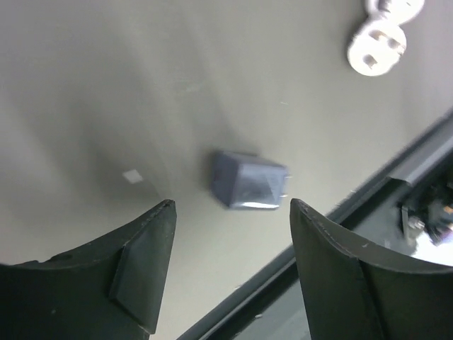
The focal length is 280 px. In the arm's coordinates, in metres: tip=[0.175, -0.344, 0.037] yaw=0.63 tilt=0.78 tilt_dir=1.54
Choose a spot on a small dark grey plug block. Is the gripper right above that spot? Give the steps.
Small dark grey plug block: pixel (249, 180)
Going straight down, the gripper lands at: (229, 204)
Offset right in the picture ≈ 0.011 m
Offset up in the picture ≈ 0.013 m
Picture right, in the arm's axes = (cos(yaw), sin(yaw)) = (cos(0.63), sin(0.63)) = (0.808, 0.589)
Picture up, in the arm's axes = (-sin(yaw), cos(yaw)) = (-0.589, 0.808)
Move = offset right * picture right + offset up * picture up = 0.011 * (0.808, 0.589) + 0.013 * (-0.589, 0.808) = (0.001, 0.017) m
Goal = tip + move = (0.175, -0.344) + (0.001, 0.017) = (0.176, -0.327) m
Distance to move = sqrt(0.001^2 + 0.017^2) = 0.017 m
Lined up (within 0.02 m)? 0.017 < 0.02, so yes
